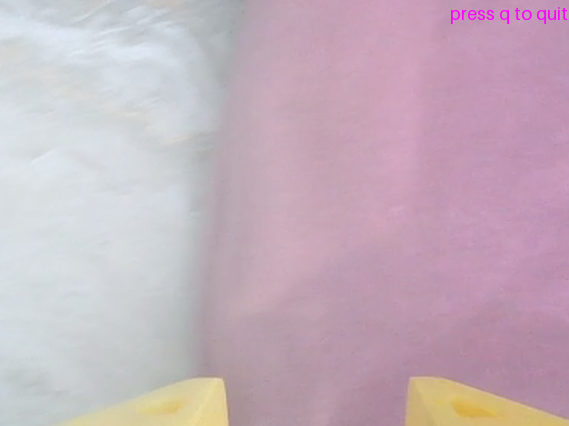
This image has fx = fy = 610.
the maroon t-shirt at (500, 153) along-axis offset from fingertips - 0.07 meters
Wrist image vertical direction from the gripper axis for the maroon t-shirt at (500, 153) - Up
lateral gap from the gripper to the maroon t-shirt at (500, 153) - Right 0.05 meters
